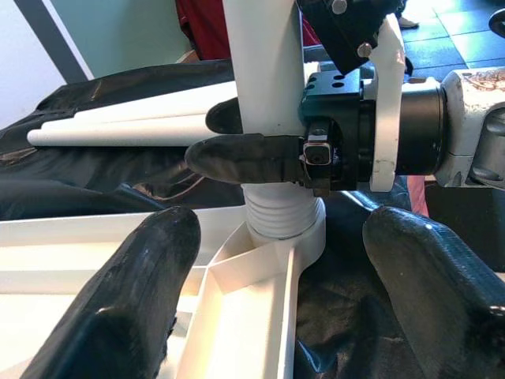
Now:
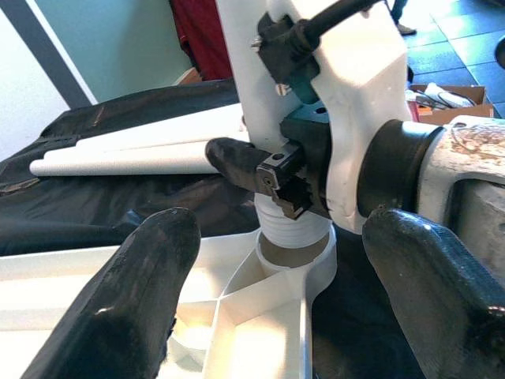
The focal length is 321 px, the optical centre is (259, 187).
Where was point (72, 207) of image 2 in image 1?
[68, 175]
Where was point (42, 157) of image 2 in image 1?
[39, 127]
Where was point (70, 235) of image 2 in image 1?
[67, 200]
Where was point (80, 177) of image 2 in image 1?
[76, 148]
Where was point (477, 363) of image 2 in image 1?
on the gripper
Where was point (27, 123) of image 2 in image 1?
[23, 96]
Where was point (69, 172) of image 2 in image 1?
[66, 142]
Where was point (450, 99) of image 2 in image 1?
hidden
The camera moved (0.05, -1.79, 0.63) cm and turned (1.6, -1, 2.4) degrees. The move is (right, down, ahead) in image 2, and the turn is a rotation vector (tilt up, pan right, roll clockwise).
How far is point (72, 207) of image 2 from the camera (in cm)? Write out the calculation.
In image 1: (68, 175)
Lens distortion: small
With the camera's turn undone = (68, 175) rotated by (-1.6, 1, -2.4) degrees = (75, 192)
Parallax in y = 192 - 207 = -15 px
Pixels from centre = 192 - 187 = 5 px
Depth = (focal length · move down - pixels from centre · move ahead) / parallax = (321 · (-1.79) - 5 · 0.63) / (-15) = (-574.59 - 3.15) / (-15) = -577.74 / (-15) = 38.5 cm
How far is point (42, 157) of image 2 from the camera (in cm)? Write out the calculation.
In image 1: (39, 127)
Lens distortion: too large to triangulate
Depth ≈ 53.8 cm
